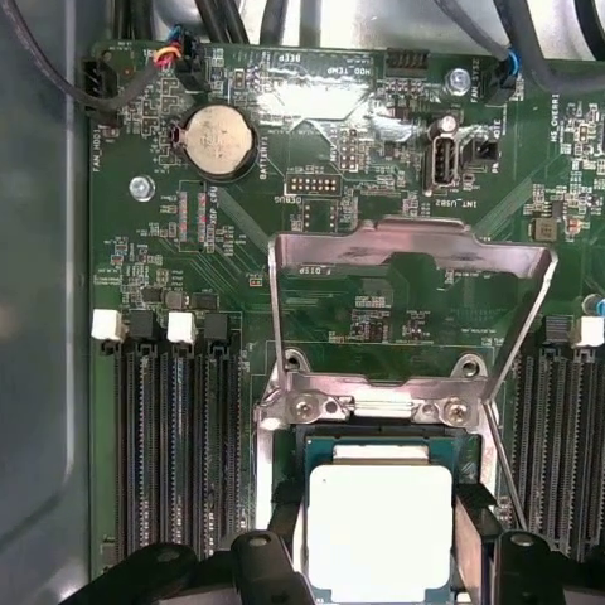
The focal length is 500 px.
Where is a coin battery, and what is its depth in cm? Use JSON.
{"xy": [218, 139], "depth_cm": 14.6}
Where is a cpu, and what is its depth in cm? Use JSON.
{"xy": [380, 524], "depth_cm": 14.4}
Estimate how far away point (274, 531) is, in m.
0.12
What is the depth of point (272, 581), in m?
0.09
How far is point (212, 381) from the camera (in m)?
0.15
